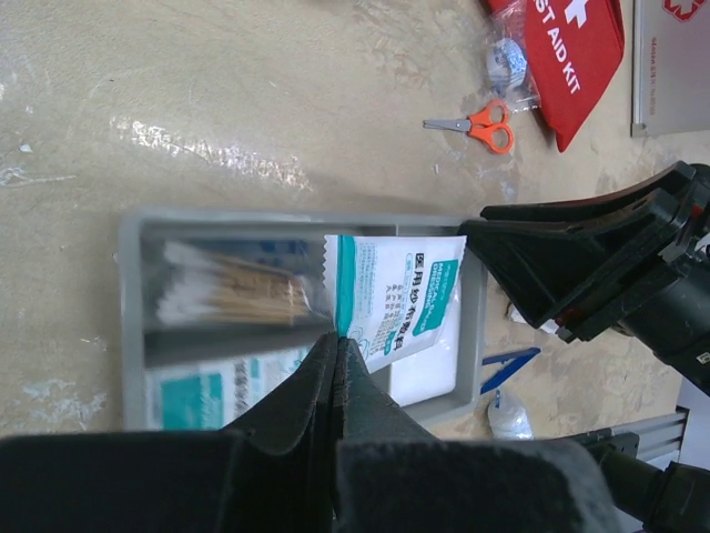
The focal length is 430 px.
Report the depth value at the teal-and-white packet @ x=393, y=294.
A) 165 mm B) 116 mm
A
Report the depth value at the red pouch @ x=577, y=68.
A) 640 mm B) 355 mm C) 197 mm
B
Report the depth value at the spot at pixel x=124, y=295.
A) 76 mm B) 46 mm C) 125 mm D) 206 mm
D
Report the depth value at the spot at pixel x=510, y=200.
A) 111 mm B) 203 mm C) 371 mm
C
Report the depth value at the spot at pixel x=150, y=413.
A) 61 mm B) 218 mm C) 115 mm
B
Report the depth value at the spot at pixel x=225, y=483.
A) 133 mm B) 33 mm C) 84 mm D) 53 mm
B
